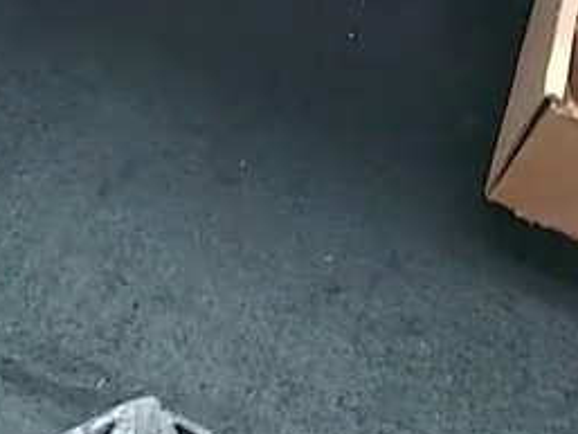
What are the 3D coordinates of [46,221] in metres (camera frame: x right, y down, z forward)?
(-0.070, 0.001, 0.289)

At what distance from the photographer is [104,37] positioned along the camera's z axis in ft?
1.209

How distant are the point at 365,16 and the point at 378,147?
9.0cm

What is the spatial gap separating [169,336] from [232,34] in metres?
0.159

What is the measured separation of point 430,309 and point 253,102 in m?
0.105

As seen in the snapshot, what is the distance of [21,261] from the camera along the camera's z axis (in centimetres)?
27.5

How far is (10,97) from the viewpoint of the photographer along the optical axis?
328mm

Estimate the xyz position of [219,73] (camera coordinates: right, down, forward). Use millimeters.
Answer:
(-25, -52, 371)

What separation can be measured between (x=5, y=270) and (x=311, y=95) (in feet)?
0.483

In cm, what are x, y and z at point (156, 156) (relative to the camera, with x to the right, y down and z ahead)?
(-4.3, -1.9, 32.6)

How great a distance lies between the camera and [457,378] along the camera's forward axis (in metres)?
0.290

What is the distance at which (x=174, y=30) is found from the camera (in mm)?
385

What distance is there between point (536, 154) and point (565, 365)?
0.081 metres

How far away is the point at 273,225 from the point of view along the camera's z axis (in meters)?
0.316

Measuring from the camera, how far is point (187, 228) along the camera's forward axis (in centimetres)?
30.5

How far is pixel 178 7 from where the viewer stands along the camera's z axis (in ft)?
1.303

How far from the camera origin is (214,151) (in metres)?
0.336
